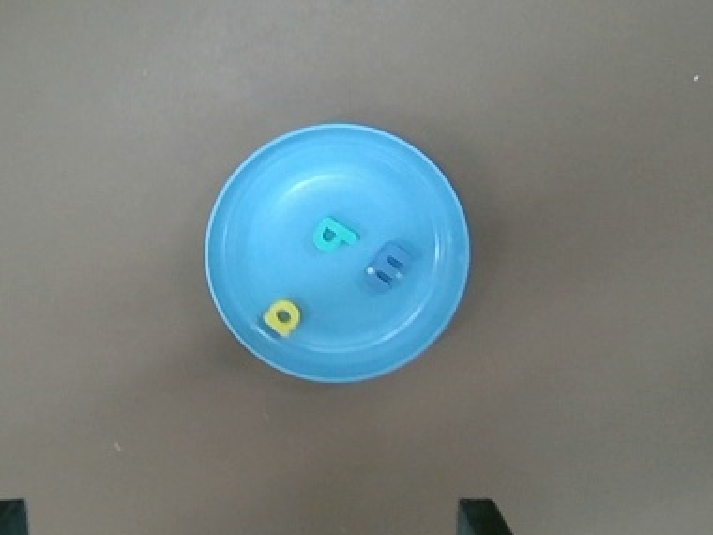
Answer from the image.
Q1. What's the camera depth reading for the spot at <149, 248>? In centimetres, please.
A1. ~55.6 cm

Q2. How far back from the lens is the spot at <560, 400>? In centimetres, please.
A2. ~61.1 cm

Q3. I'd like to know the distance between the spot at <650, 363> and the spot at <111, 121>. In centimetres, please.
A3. ~46.7 cm

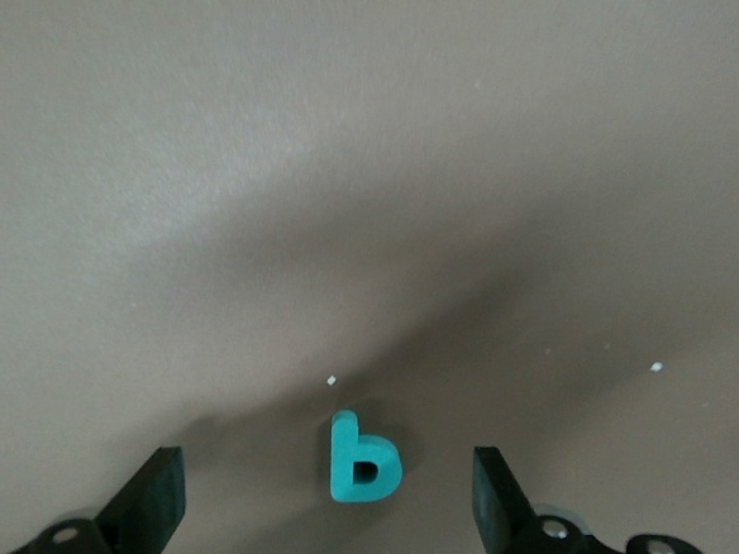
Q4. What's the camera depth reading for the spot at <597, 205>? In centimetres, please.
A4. ~17.7 cm

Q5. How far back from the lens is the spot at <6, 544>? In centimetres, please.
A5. ~17.1 cm

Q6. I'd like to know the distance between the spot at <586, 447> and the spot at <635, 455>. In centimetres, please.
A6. ~2.1 cm

